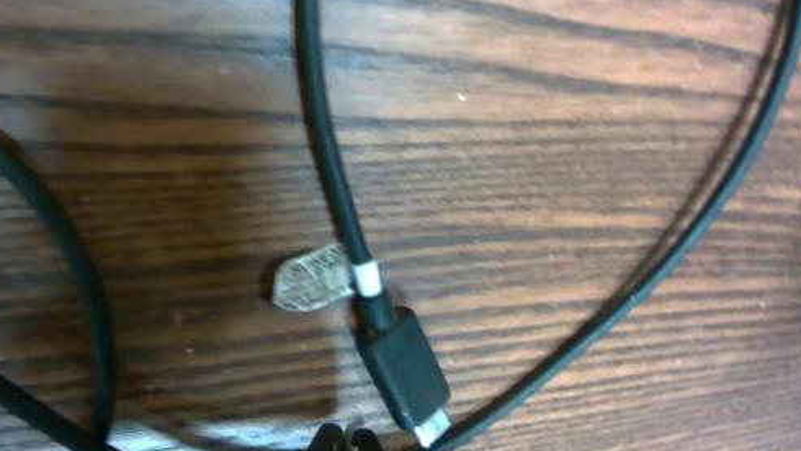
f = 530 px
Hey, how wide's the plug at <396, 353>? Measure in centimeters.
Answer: 1.2 centimeters
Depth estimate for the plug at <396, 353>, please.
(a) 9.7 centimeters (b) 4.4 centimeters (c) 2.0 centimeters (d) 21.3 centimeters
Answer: a
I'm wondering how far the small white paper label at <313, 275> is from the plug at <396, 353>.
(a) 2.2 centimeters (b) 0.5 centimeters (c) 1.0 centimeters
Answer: a
